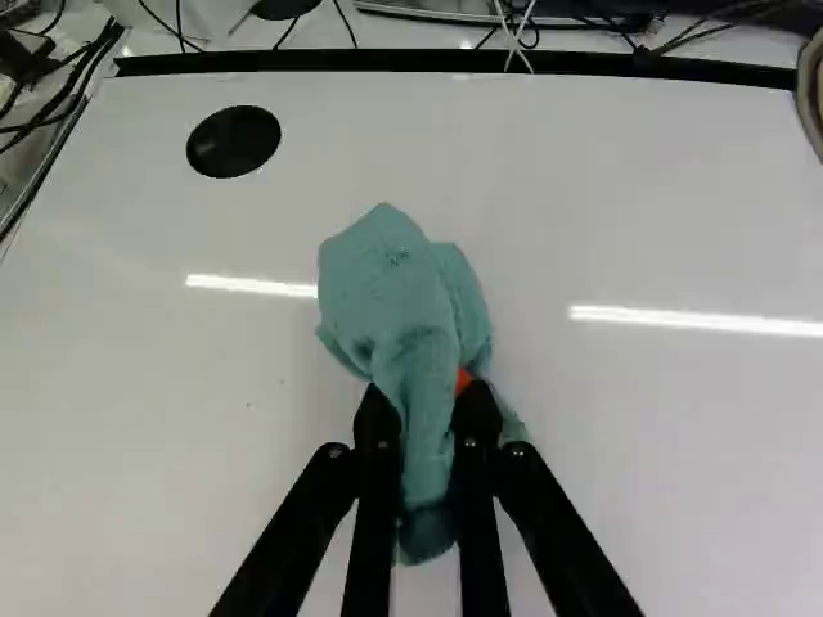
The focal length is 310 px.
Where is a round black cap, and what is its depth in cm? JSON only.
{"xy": [233, 142], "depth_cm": 27.6}
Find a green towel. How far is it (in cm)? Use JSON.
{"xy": [397, 289], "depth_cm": 13.4}
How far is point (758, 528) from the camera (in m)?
0.168
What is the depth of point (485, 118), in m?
0.275
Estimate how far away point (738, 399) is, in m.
0.192
